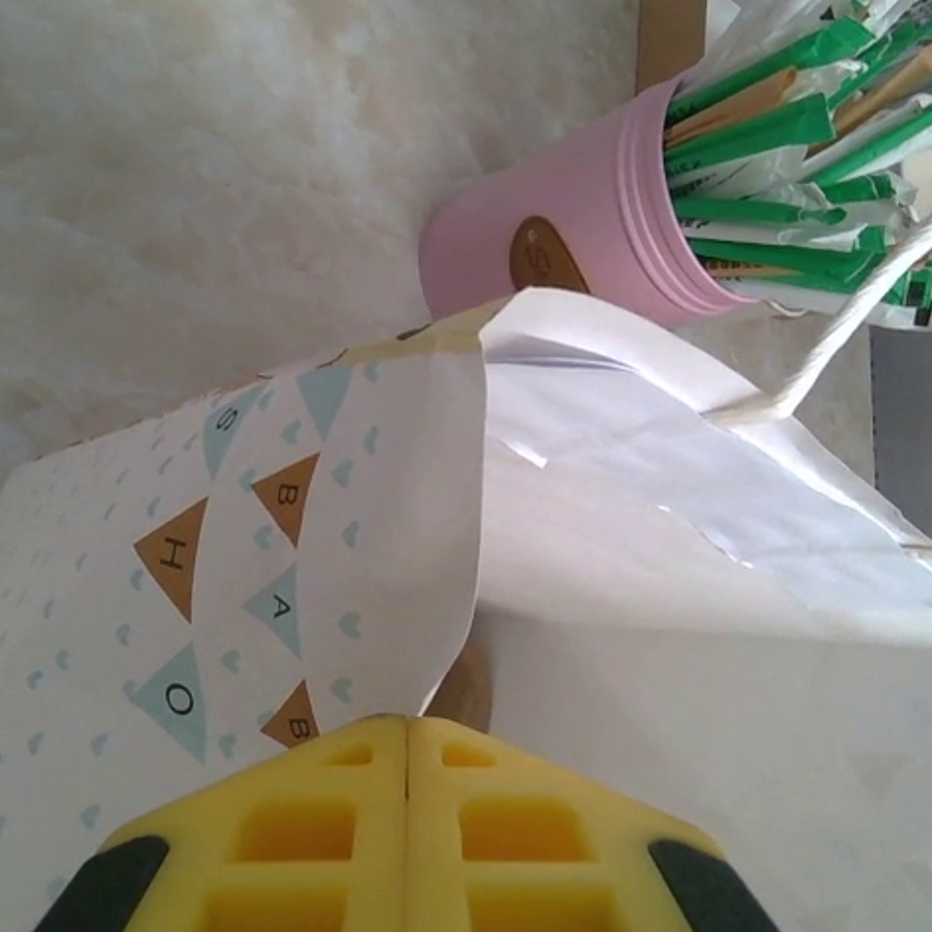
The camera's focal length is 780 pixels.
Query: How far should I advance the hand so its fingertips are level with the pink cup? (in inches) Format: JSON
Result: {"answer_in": 10.9}
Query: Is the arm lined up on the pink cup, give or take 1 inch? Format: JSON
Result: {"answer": false}
